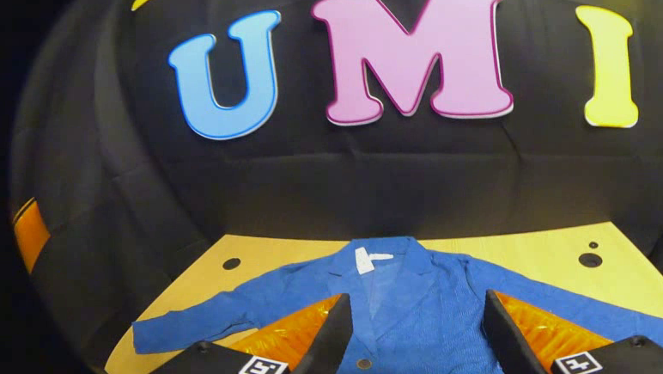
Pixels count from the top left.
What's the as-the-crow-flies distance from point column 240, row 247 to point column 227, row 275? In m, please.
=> Around 0.139 m
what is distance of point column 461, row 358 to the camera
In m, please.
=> Around 0.284 m
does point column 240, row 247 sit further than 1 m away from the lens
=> No
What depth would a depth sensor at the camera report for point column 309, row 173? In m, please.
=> Around 0.633 m
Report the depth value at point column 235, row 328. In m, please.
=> Around 0.442 m
